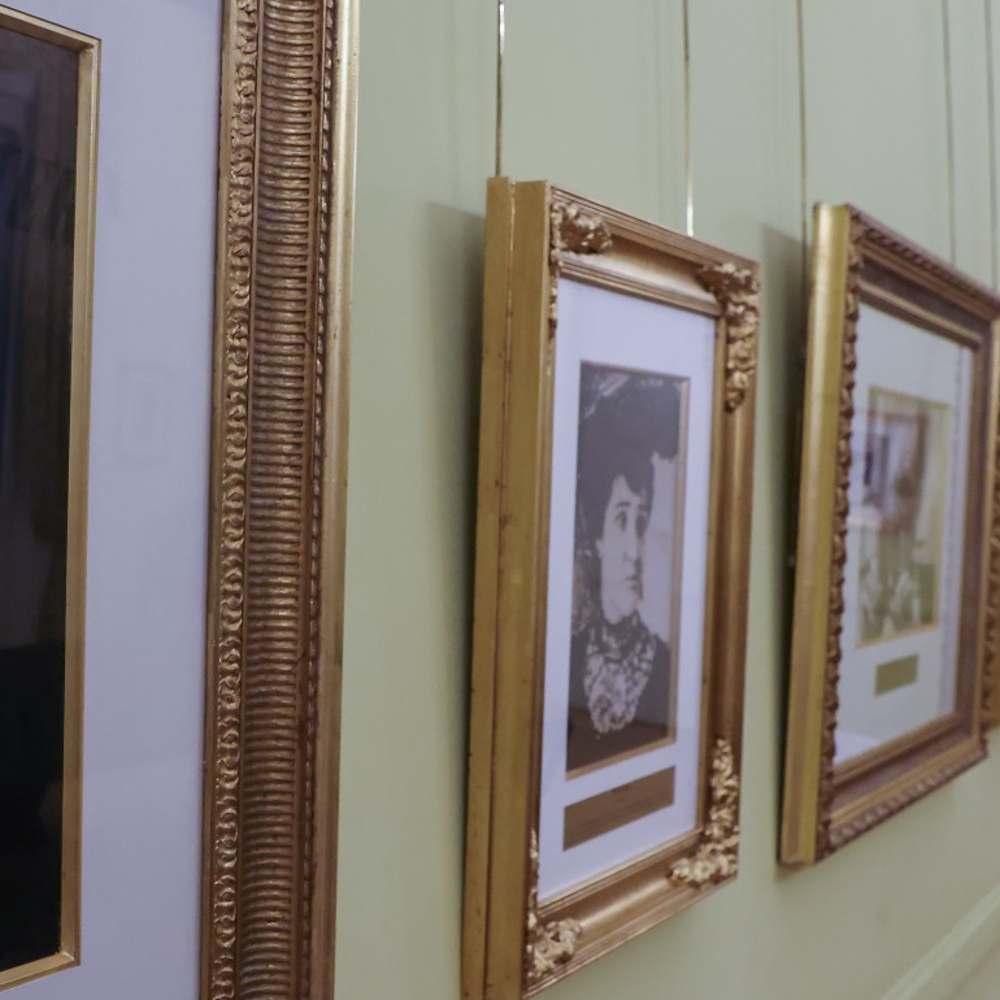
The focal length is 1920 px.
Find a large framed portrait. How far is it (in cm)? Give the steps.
Pixel: (605, 586)
Endpoints: (582, 965), (620, 216)
Size in the image = √((620 - 582)² + (965 - 216)²) = 750 px
True size ≈ 57.1 cm
Distance = focal length × true size / size in the image = 1920 × 57.1 / 750 = 146.2 cm
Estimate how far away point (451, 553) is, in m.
1.357
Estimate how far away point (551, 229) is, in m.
1.321
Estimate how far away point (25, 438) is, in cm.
96.0
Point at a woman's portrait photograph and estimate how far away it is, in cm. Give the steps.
Pixel: (625, 564)
Endpoints: (609, 760), (635, 372)
Size in the image = √((635 - 609)² + (760 - 372)²) = 389 px
True size ≈ 30.5 cm
Distance = focal length × true size / size in the image = 1920 × 30.5 / 389 = 150.5 cm
